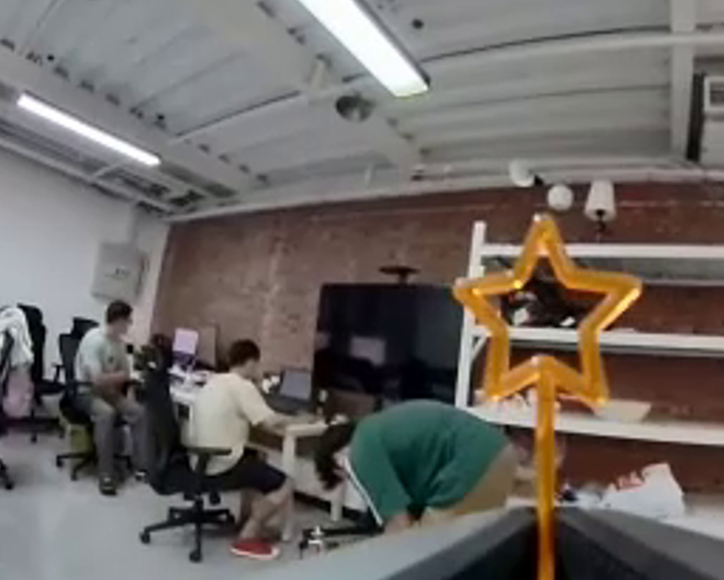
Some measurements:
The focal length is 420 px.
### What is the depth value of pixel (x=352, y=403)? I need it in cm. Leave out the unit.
288

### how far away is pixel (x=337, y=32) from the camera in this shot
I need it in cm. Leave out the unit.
169

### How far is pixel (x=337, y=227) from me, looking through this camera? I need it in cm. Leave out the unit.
376

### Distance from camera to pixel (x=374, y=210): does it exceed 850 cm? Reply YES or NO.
NO

